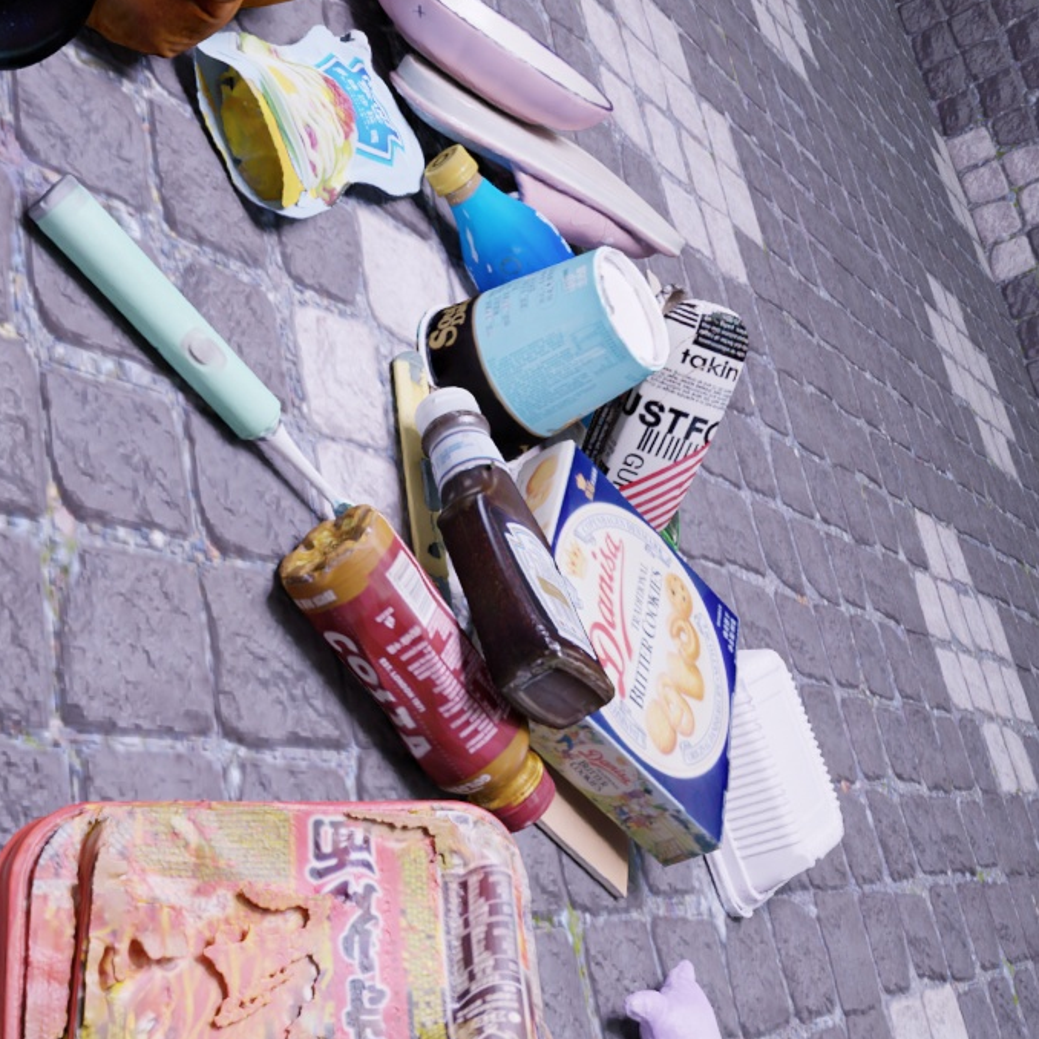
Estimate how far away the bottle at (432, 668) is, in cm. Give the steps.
Edges: (316, 525), (536, 820)
Physical span ≈ 17.7 cm
Span in pixels = √((536 − 316)² + (820 − 525)²) = 368 px
Focal length ≈ 1410 px
Depth = focal length × physical span / span in pixels = 1410 × 17.7 / 368 = 67.8 cm
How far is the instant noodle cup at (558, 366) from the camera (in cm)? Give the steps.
Edges: (433, 385), (642, 273)
Physical span ≈ 14.1 cm
Span in pixels = √((642 − 433)² + (385 − 273)²) = 237 px
Depth = focal length × physical span / span in pixels = 1410 × 14.1 / 237 = 83.9 cm
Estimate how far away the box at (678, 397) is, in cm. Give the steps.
Edges: (728, 308), (633, 506)
Physical span ≈ 14.0 cm
Span in pixels = √((728 − 633)² + (506 − 308)²) = 220 px
Depth = focal length × physical span / span in pixels = 1410 × 14.0 / 220 = 89.7 cm
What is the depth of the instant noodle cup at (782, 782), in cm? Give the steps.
Edges: (777, 652), (738, 917)
Physical span ≈ 18.0 cm
Span in pixels = √((777 − 738)² + (917 − 652)²) = 268 px
Depth = focal length × physical span / span in pixels = 1410 × 18.0 / 268 = 94.7 cm
